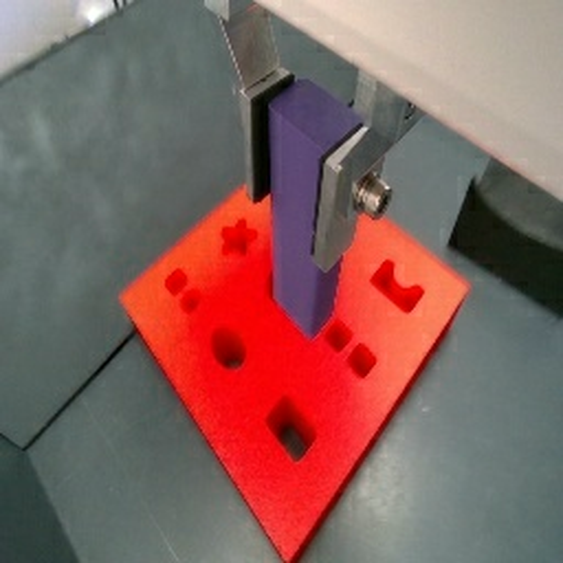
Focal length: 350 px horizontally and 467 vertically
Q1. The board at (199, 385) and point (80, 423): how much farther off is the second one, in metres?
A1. 0.046 meters

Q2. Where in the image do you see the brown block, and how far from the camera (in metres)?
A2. Not in frame

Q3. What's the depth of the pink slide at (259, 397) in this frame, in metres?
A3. No pink slide in this image

